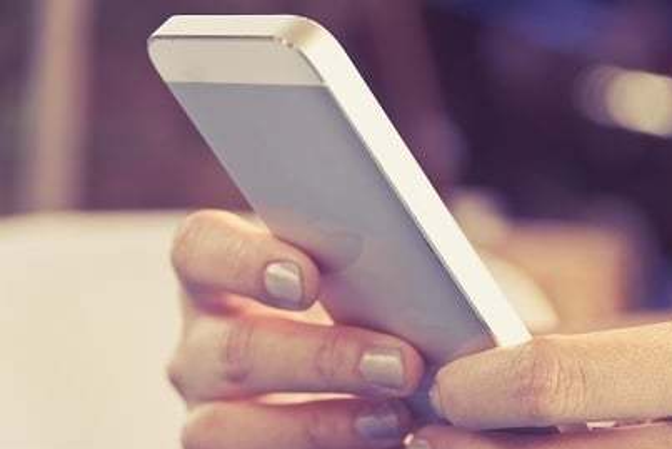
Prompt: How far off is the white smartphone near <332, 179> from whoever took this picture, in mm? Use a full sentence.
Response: From the lens, the white smartphone near <332, 179> is about 516 millimeters away.

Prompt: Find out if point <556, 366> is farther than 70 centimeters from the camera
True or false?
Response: false

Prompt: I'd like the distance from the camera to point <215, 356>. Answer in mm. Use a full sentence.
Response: Point <215, 356> has a depth from the camera of 608 millimeters.

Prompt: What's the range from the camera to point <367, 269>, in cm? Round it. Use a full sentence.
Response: Point <367, 269> has a depth from the camera of 54 centimeters.

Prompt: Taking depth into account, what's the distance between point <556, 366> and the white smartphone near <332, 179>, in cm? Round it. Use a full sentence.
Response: Going straight from point <556, 366> to the white smartphone near <332, 179> covers 6 centimeters.

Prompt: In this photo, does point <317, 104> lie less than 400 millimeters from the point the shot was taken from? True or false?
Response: false

